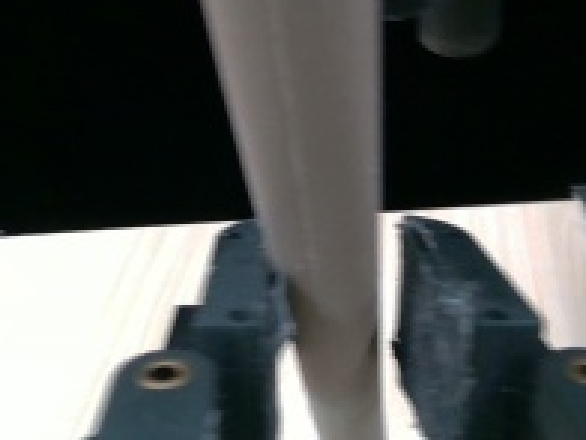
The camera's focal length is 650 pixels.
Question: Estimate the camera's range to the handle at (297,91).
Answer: 0.063 m

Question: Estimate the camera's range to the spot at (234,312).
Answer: 0.079 m

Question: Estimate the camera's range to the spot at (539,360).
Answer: 0.075 m

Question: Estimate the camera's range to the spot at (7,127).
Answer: 1.167 m

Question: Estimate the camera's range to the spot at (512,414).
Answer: 0.077 m

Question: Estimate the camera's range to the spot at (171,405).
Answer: 0.066 m

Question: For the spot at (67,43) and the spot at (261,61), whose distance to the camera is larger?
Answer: the spot at (67,43)

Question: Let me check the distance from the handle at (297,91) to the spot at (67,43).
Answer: 1.033 m

